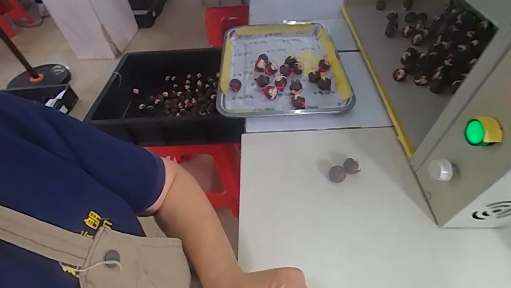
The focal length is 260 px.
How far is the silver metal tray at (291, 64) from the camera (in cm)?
60.5
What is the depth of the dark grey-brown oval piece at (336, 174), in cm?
39.9
